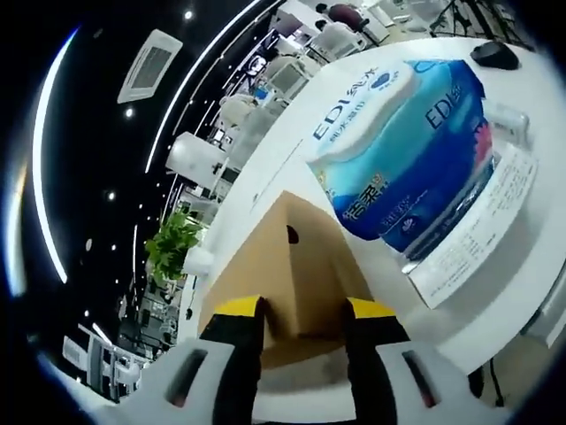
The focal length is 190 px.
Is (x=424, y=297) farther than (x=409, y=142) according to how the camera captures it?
Yes

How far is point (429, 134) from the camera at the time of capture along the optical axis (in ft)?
0.26

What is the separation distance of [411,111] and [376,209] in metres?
0.06

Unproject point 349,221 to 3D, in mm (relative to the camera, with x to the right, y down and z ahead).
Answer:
(31, 3, 109)

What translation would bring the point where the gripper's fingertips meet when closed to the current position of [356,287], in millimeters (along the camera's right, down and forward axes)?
(42, 8, 25)

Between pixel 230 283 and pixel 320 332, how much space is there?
5.42 inches

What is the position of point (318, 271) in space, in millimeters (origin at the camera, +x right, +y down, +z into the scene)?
(16, 41, 134)

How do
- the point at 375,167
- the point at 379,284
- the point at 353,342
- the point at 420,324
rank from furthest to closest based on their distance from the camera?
1. the point at 379,284
2. the point at 420,324
3. the point at 375,167
4. the point at 353,342

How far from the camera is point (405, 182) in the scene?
0.320 ft

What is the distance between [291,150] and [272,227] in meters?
0.35

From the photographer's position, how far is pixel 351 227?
4.40 inches

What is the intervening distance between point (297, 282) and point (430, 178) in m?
0.11

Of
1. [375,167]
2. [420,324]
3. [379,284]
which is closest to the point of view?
[375,167]

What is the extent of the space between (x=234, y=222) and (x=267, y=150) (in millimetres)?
318

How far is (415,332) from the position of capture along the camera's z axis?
0.11 m

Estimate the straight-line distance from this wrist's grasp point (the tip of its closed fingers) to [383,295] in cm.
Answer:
8.0

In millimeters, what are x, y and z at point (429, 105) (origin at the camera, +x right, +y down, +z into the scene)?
(74, -61, 71)

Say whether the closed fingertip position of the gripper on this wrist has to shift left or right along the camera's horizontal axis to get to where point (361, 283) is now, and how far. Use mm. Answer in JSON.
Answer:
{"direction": "right", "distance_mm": 50}

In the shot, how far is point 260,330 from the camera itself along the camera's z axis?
8.3 centimetres

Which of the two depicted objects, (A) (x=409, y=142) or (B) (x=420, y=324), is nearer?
(A) (x=409, y=142)

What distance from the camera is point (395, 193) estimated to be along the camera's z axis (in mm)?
101

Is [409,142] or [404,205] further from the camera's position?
[404,205]

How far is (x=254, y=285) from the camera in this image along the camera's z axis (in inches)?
5.72

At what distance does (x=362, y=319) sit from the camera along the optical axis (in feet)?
0.27

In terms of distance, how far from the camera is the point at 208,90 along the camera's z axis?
3.87 metres

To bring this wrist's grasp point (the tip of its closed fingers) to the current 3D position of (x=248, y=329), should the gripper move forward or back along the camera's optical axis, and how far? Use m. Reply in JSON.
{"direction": "back", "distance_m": 0.055}

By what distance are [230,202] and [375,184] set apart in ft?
3.29
